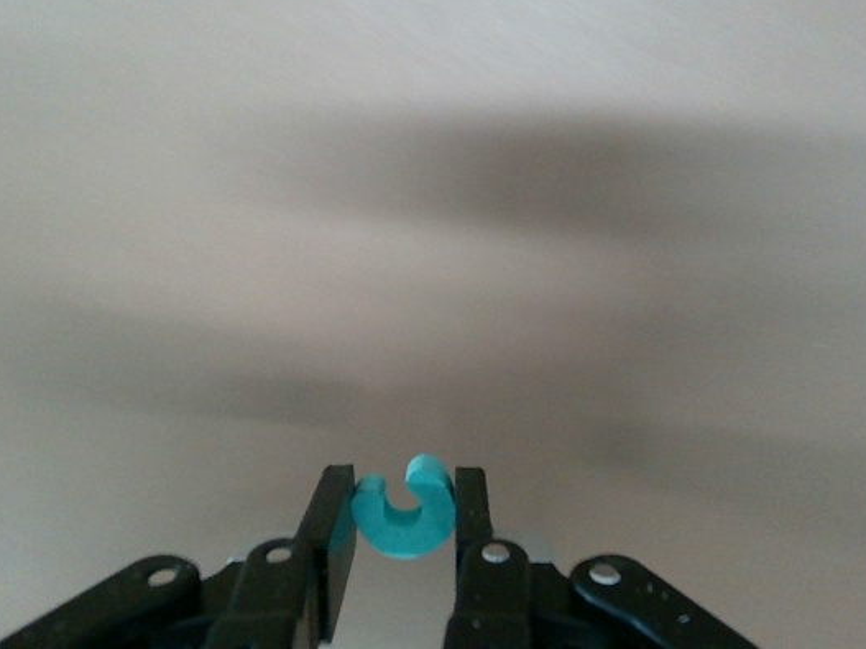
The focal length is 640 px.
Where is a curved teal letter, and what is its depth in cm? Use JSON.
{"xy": [401, 513], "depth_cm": 14.9}
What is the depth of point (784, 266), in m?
0.186
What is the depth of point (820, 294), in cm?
18.7
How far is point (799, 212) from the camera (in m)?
0.181
